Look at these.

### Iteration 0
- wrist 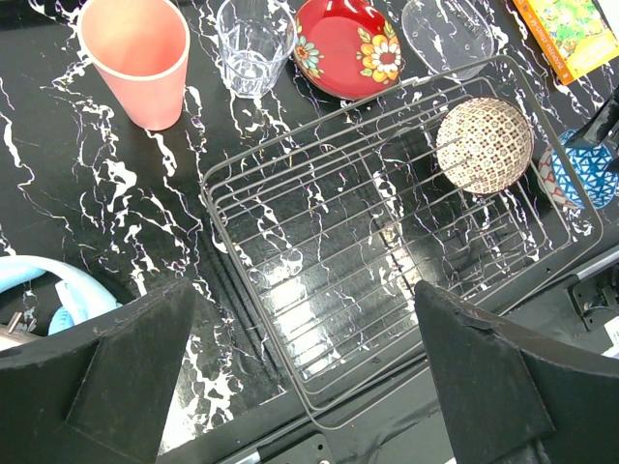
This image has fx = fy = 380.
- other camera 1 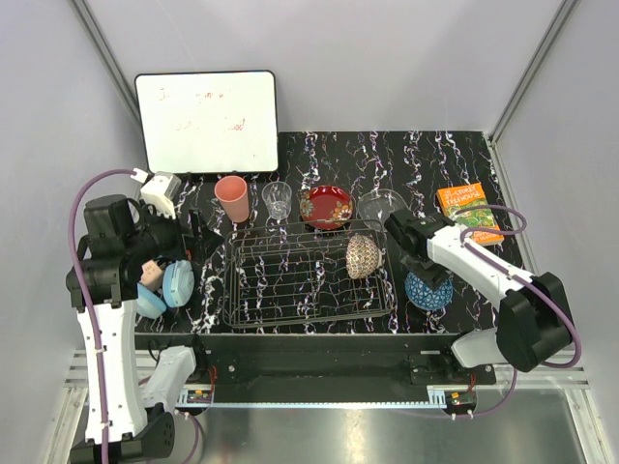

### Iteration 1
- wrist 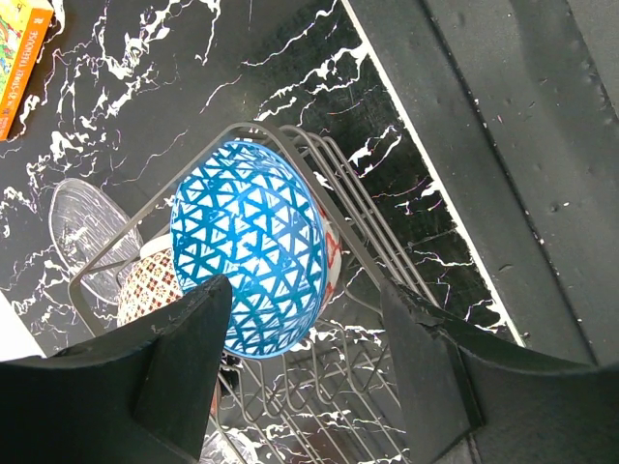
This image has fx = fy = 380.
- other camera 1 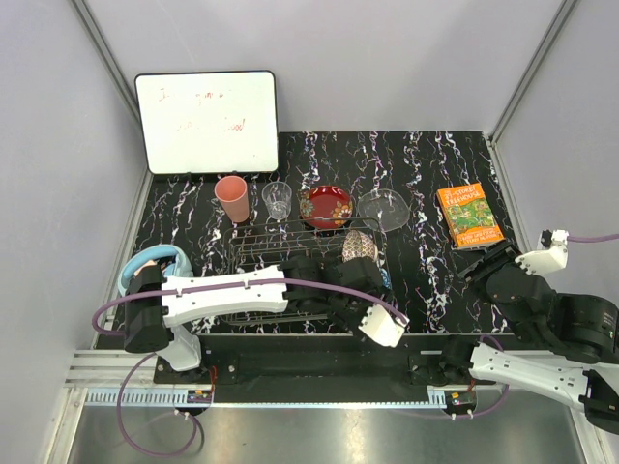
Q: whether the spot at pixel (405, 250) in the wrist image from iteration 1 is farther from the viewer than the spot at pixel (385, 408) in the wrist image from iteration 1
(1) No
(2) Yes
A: 1
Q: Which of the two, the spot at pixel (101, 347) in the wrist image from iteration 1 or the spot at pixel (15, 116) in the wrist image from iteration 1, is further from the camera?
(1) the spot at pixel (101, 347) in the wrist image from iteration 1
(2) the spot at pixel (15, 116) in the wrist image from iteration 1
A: 2

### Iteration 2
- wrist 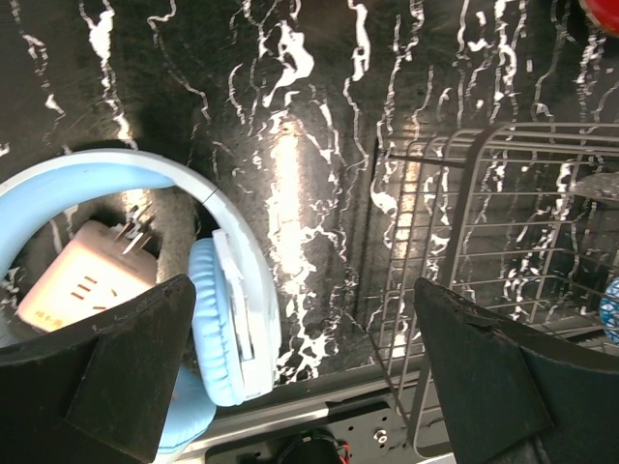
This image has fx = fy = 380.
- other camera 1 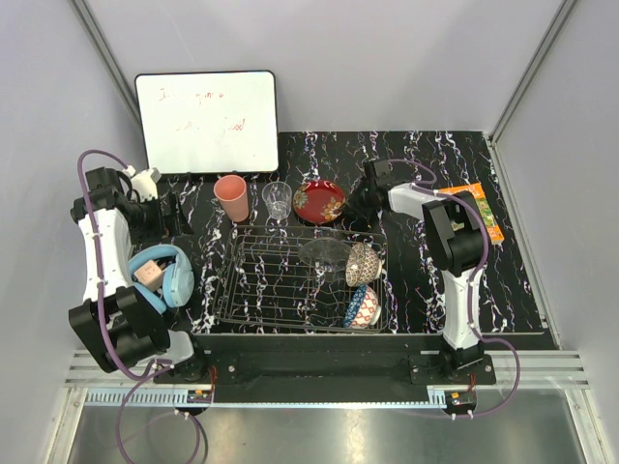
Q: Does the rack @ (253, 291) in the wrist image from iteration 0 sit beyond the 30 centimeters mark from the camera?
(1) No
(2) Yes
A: 2
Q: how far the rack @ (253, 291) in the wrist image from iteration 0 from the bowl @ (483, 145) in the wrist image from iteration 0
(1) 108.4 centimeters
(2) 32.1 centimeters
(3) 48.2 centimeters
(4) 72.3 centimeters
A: 2
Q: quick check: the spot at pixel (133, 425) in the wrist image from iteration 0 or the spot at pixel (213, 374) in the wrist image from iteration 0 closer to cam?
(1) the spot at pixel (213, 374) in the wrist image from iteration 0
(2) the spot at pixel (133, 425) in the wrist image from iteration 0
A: 2
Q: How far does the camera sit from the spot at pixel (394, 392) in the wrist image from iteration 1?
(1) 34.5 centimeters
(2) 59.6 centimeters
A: 1
